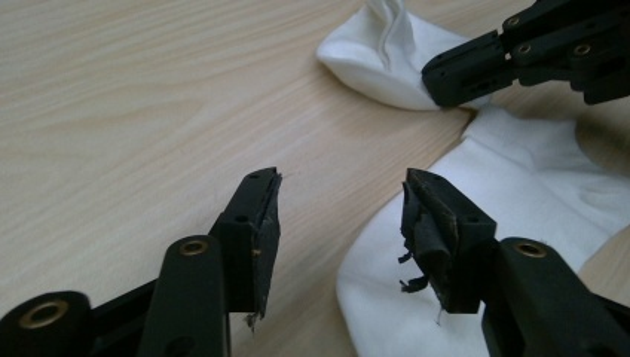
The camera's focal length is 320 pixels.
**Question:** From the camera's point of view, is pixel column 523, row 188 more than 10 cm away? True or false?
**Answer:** True

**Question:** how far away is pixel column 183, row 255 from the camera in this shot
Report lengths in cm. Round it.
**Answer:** Depth: 7 cm.

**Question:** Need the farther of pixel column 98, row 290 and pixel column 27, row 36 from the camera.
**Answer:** Pixel column 27, row 36 is further.

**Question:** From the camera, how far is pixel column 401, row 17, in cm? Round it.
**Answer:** That's 18 cm.

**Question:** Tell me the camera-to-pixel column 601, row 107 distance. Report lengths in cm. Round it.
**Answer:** About 22 cm from the camera.

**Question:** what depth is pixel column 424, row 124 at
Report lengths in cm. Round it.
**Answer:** The depth is 18 cm.

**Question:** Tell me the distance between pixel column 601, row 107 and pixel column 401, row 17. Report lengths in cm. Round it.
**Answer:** approx 16 cm

